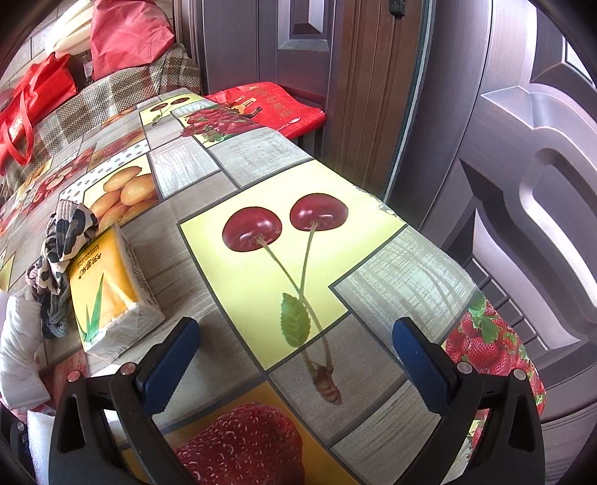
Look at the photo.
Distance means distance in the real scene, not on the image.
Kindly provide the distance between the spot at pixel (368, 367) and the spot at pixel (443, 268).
8 centimeters
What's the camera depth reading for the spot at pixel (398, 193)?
42 centimeters
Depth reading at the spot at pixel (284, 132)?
46 centimeters
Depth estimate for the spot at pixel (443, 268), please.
12 centimeters
